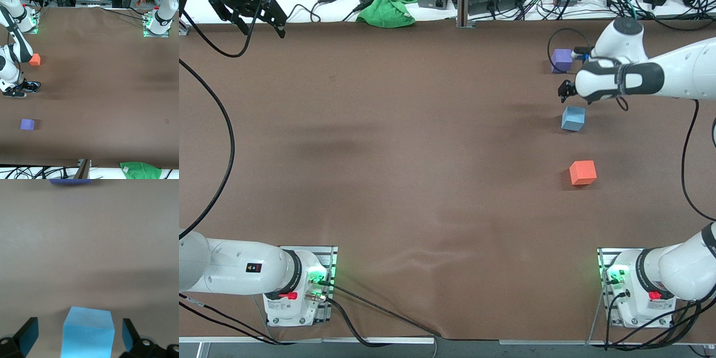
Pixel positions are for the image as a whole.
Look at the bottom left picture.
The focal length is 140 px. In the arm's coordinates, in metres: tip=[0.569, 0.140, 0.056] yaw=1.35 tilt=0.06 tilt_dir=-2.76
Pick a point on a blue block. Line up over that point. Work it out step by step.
Blue block: pixel (88, 332)
Going straight down, the gripper lands at: (81, 320)
Error right in the image ≈ 0.008 m
Error up in the image ≈ -0.008 m
Image right, in the arm's axes = (cos(yaw), sin(yaw)) = (cos(1.35), sin(1.35)) = (0.219, 0.976)
Image up, in the arm's axes = (-sin(yaw), cos(yaw)) = (-0.976, 0.219)
Move = error right × image right + error up × image up = 0.008 × (0.219, 0.976) + (-0.008) × (-0.976, 0.219) = (0.010, 0.006) m
Goal = tip + move = (0.569, 0.140) + (0.010, 0.006) = (0.579, 0.146) m
Length of the move = √(0.010² + 0.006²) = 0.012 m
Lined up before moving (within 0.02 m)? 0.012 < 0.02, so yes
